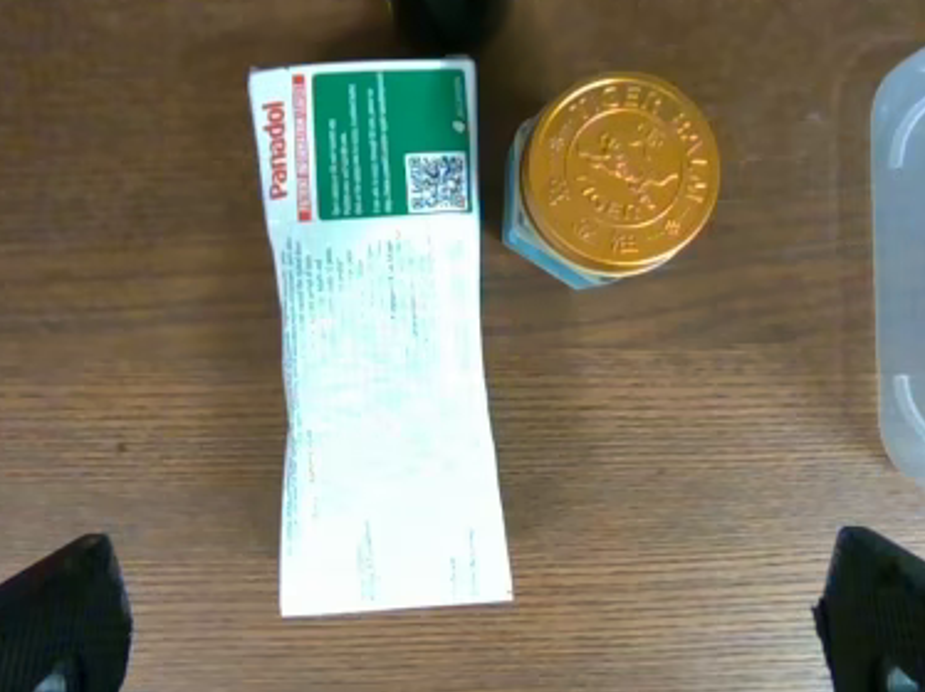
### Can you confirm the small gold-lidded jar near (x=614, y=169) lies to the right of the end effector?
yes

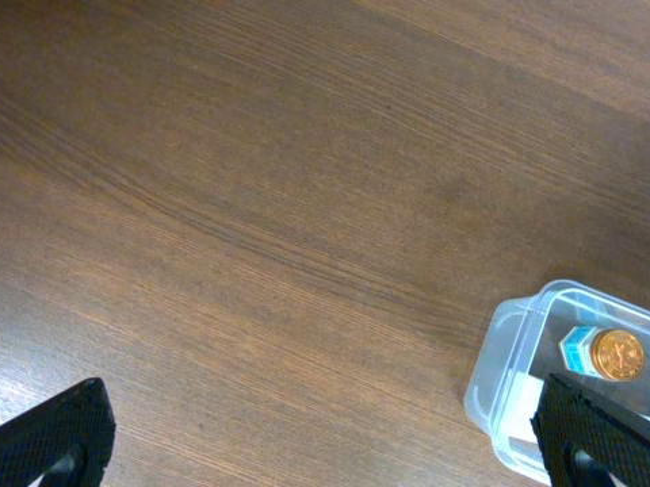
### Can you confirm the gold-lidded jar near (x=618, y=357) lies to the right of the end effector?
yes

